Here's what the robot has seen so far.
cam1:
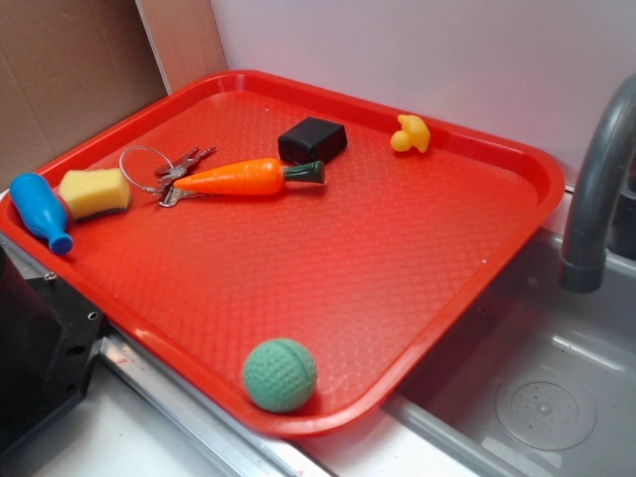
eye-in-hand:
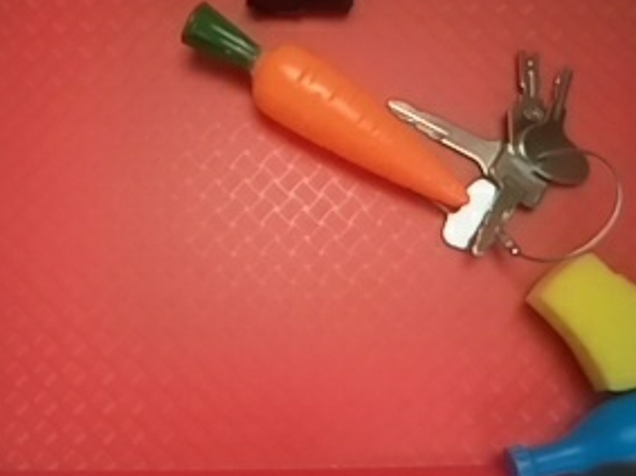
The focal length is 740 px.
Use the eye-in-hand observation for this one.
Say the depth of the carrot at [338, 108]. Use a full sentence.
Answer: Seen from the camera, the carrot at [338, 108] lies at a depth of 31 cm.
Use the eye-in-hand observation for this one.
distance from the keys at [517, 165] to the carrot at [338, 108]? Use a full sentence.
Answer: The actual distance between the keys at [517, 165] and the carrot at [338, 108] is close to 8 cm.
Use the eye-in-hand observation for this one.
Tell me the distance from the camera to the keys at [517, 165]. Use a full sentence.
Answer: Relative to the camera, the keys at [517, 165] sit at a depth of 32 cm.
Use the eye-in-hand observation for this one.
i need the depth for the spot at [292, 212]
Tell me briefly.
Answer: The scene depth at the spot at [292, 212] is 32 cm.
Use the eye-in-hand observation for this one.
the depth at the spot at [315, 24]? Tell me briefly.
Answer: The spot at [315, 24] sits 33 cm from the camera.
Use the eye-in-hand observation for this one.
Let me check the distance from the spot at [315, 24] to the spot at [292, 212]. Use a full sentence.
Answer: The direct distance between the spot at [315, 24] and the spot at [292, 212] works out to 9 cm.
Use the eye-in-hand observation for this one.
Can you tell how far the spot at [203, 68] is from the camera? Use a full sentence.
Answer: The estimated depth of the spot at [203, 68] from the camera is 33 cm.
